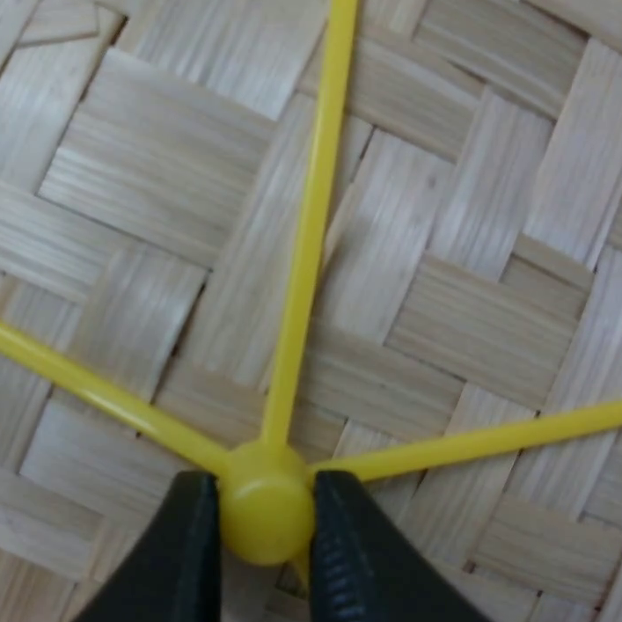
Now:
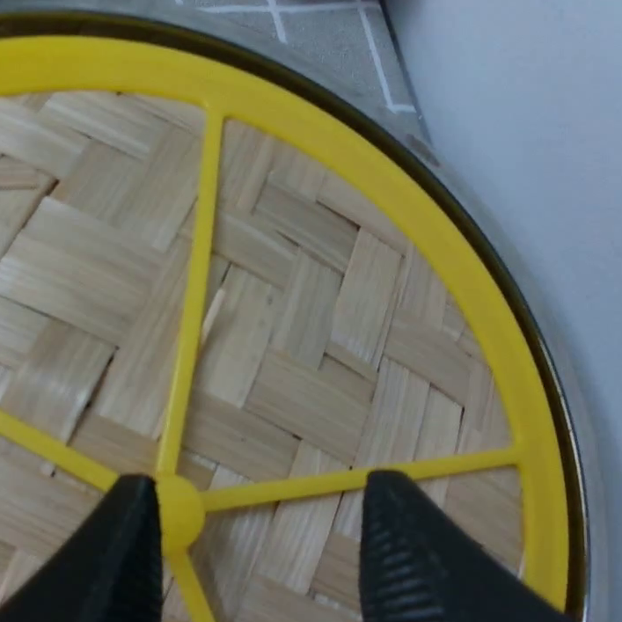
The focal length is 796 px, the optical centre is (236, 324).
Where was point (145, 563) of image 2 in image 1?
on the gripper
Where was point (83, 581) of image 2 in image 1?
on the gripper
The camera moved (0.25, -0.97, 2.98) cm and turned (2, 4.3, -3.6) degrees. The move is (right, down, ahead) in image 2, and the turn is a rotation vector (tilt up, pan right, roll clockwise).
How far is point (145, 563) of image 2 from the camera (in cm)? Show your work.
Match in image 1: it moves with the camera, so can't triangulate
Depth by eye ≈ 10.0 cm
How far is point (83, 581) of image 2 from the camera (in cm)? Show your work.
Match in image 1: it moves with the camera, so can't triangulate
Depth by eye ≈ 8.4 cm
